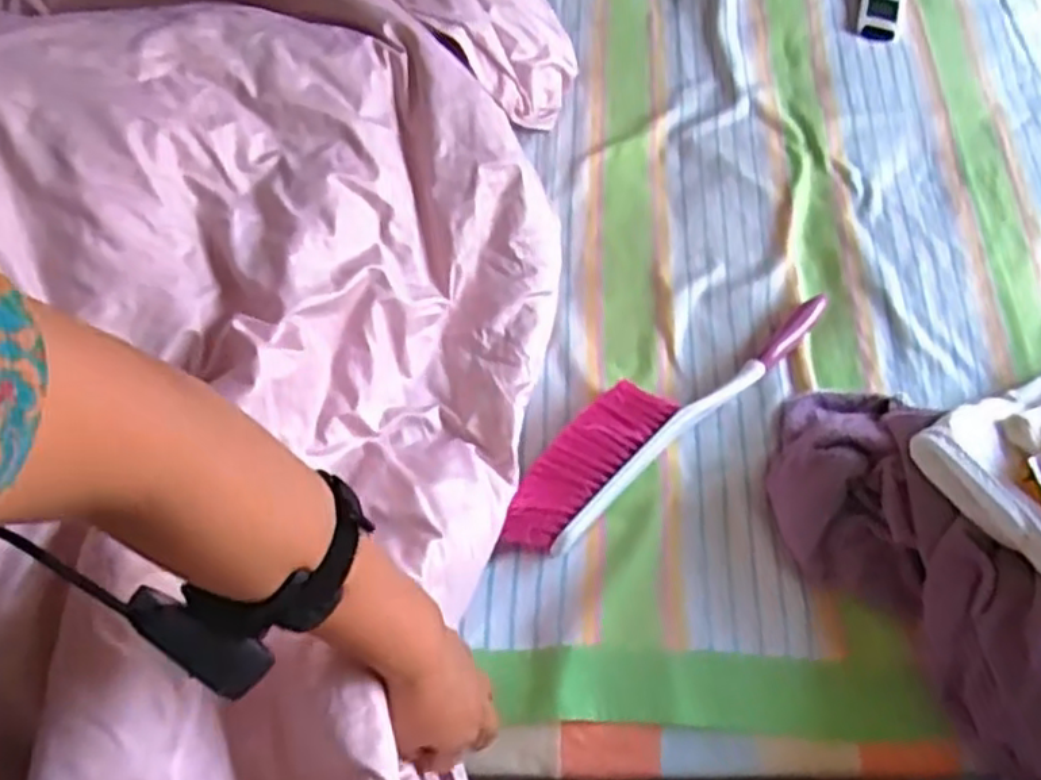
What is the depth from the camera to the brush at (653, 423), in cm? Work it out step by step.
Edge pixels: (523, 552), (817, 295)
Real size parallel to the image plane ≈ 35.0 cm
Apparent size = sqrt((817 - 523)^2 + (552 - 295)^2) = 390 px
Focal length ≈ 850 px
Distance = focal length * real size / apparent size = 850 * 35.0 / 390 = 76.3 cm
